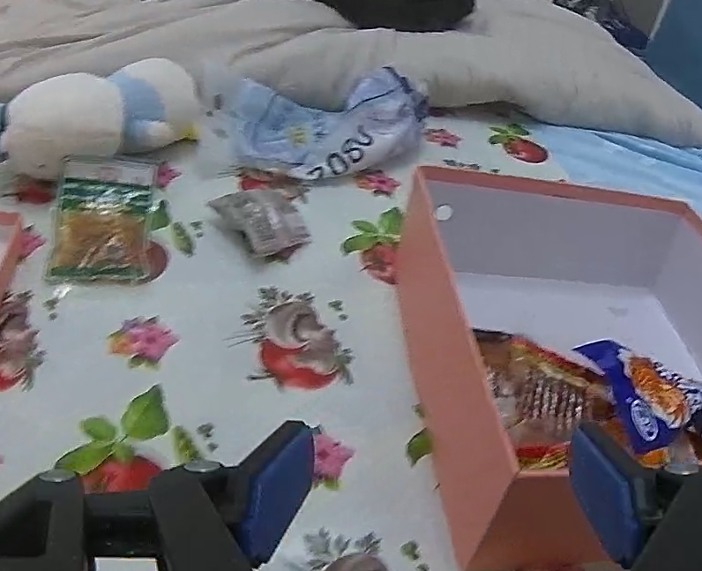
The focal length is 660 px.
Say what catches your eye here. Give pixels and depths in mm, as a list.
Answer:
- bed [234,338]: 542 mm
- small grey packet [260,225]: 616 mm
- green-topped packet [103,232]: 584 mm
- grey quilt [234,38]: 815 mm

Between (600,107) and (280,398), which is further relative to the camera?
(600,107)

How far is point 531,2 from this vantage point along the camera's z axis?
1.324 m

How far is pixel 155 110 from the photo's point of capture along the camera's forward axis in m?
0.671

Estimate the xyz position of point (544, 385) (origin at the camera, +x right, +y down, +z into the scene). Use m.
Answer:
(0.147, 0.077, 0.487)

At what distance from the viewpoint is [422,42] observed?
93.1cm

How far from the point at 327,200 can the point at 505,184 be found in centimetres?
20.5

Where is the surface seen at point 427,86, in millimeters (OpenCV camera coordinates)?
(97, -264, 846)

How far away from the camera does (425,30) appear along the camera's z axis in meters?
1.003

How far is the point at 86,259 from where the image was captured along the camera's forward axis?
22.24 inches

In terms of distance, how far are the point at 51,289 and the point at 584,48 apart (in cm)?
98.0

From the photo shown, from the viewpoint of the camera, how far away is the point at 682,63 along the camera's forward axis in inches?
70.52

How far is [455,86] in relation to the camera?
90.8cm

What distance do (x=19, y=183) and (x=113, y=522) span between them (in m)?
0.661

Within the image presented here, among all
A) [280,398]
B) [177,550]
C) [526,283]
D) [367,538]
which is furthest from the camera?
[526,283]

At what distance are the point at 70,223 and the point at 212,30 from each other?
0.365 m

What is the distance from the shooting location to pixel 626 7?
1991mm

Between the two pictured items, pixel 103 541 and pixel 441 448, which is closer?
pixel 103 541
